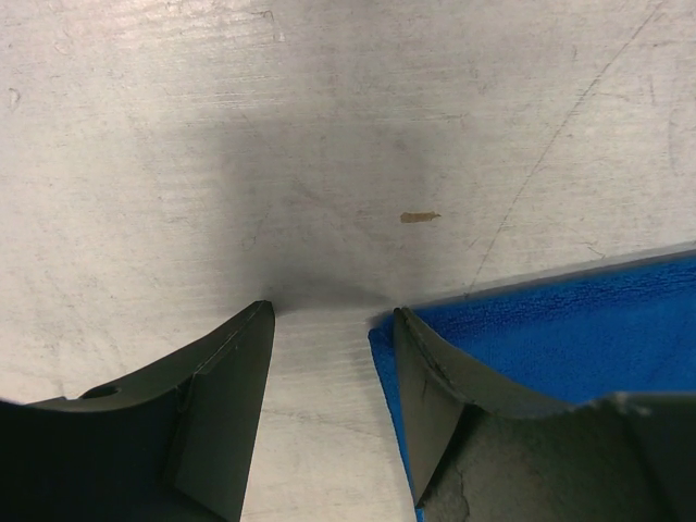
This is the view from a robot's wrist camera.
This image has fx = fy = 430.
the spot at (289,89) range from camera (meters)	0.112
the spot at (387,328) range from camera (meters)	0.160
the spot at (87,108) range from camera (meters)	0.112
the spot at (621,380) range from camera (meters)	0.175
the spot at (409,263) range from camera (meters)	0.144
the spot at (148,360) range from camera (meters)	0.163
